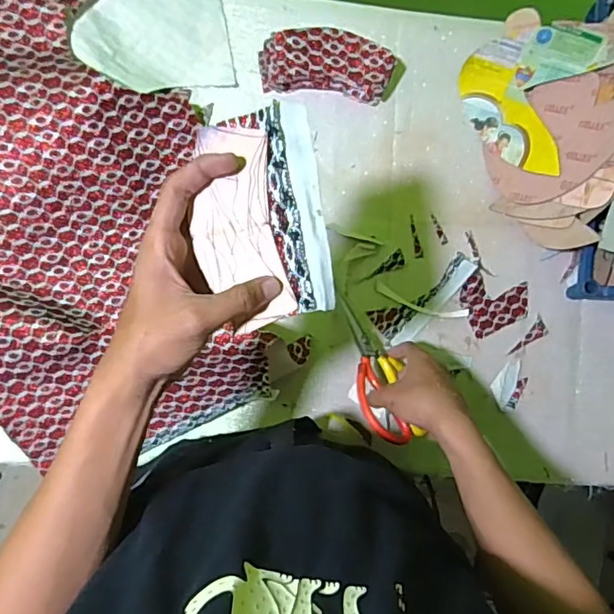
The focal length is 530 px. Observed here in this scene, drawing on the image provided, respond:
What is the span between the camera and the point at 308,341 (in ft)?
2.194

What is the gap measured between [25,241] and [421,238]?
46.7 centimetres

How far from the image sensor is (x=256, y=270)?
1.213ft

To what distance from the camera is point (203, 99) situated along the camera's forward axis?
27.36 inches

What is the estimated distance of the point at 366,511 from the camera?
365mm

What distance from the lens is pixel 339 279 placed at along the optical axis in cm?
67.9

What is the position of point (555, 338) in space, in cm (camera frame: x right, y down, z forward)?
(33.0, 4.4, 69.3)

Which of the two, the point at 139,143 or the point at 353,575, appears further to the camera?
the point at 139,143

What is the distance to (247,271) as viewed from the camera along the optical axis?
371mm

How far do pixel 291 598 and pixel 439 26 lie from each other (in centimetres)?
70.5

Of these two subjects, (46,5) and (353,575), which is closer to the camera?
(353,575)

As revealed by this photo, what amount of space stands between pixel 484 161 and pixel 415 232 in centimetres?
13.1

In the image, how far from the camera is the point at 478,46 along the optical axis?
718mm

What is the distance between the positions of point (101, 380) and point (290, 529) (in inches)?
6.07

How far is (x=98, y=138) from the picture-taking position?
2.026 feet

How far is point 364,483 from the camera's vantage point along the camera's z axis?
0.400m

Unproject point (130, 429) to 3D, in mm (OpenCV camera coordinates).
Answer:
(-116, 82, 351)

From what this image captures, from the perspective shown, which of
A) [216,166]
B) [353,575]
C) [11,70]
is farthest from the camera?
[11,70]

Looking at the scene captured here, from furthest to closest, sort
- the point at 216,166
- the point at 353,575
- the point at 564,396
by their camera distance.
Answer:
the point at 564,396
the point at 216,166
the point at 353,575

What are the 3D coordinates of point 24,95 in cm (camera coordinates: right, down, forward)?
(-29.0, -21.4, 59.0)

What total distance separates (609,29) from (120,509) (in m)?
0.738

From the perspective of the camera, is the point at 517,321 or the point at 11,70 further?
the point at 517,321

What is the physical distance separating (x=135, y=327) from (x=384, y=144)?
47.8cm
